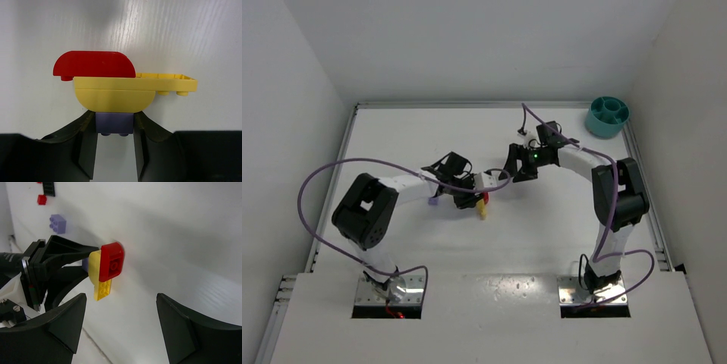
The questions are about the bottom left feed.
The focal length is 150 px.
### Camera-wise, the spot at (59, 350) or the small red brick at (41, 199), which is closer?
The spot at (59, 350).

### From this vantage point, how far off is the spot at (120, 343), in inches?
12.7 in.

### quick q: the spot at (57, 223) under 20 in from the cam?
Yep.

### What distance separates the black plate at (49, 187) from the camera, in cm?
32.3 cm.

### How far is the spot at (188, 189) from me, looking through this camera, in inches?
6.0 in.

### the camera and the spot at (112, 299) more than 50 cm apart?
Nope.

